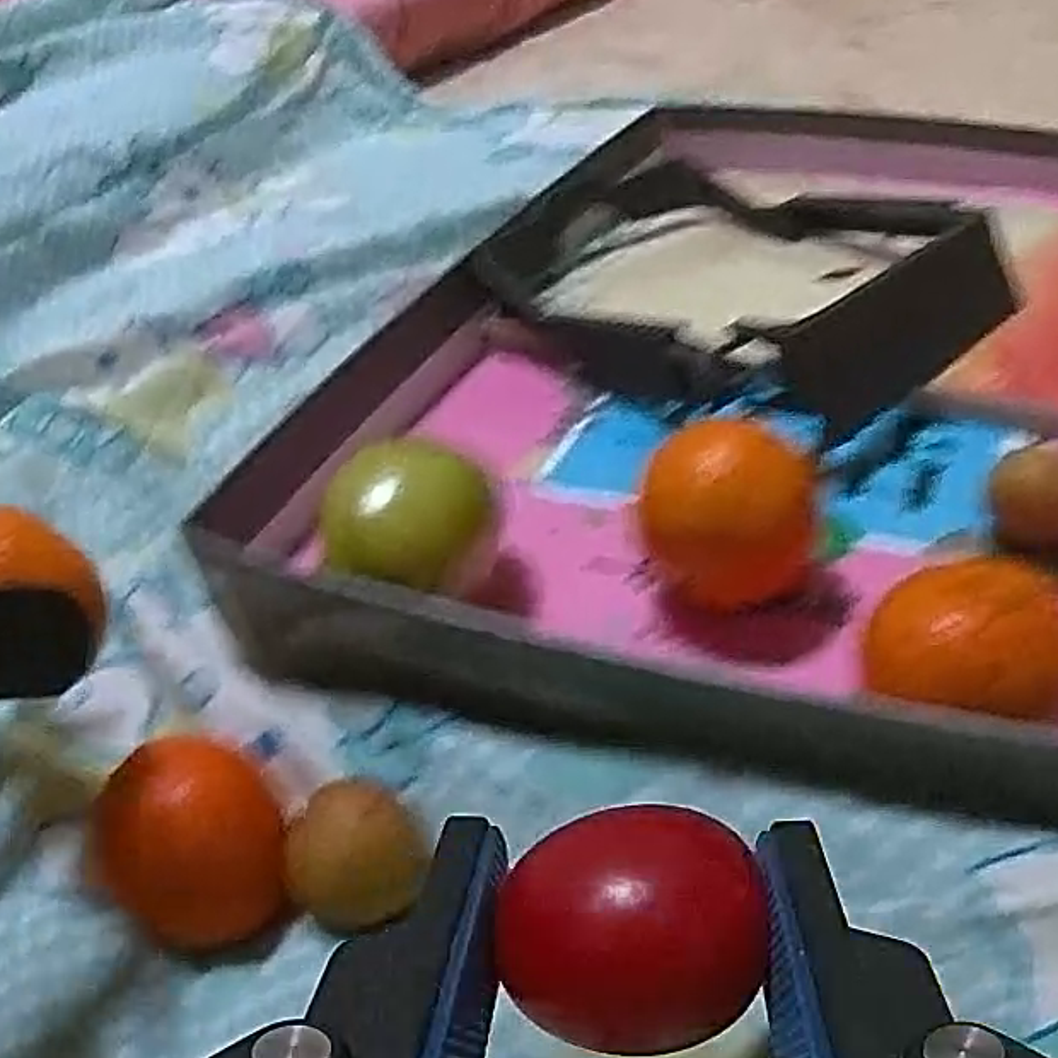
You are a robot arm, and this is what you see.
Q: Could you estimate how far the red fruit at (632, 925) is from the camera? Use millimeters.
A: 100 mm
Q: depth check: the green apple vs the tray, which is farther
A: The green apple
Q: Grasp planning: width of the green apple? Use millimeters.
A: 38 mm
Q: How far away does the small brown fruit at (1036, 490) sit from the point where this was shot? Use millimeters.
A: 218 mm
